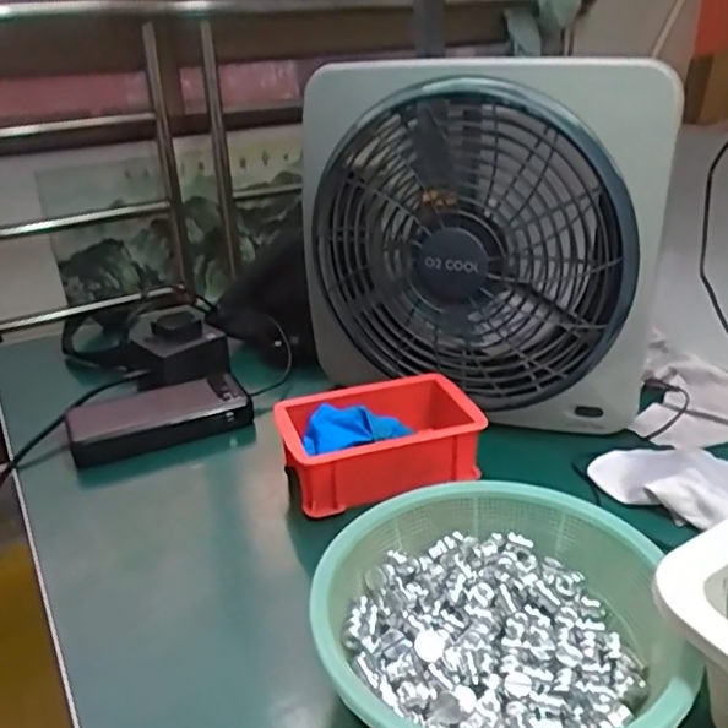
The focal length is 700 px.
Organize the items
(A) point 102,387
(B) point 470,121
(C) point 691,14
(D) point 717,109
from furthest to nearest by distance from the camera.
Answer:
(C) point 691,14 > (D) point 717,109 > (A) point 102,387 > (B) point 470,121

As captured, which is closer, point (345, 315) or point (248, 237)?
point (345, 315)

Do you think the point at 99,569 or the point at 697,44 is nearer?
the point at 99,569

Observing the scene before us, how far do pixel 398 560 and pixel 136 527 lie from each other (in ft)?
1.056

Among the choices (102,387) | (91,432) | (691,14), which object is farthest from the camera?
(691,14)

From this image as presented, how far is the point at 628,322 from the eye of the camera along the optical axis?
21.15 inches

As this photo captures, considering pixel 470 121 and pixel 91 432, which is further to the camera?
pixel 91 432

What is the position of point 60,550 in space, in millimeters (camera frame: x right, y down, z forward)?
(-271, 167, 629)

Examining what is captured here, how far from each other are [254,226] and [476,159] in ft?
4.755

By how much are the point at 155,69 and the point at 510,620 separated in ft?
4.731

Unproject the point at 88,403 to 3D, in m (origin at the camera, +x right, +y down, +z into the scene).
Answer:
(-0.257, 0.037, 0.656)

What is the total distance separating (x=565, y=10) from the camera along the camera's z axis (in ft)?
6.581

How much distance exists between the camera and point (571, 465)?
56.9cm

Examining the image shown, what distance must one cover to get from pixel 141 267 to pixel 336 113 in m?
1.386

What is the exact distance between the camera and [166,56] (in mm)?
1482

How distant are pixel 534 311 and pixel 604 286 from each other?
59 millimetres

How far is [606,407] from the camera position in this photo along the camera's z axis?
58.5 centimetres

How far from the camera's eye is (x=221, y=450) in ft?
2.107

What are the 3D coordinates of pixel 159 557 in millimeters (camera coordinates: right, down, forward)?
(-197, 186, 679)

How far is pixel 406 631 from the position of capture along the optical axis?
0.386 meters

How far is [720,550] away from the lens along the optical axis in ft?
1.099

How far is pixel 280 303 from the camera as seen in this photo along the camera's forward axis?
837 mm

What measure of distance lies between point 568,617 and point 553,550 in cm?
4.1
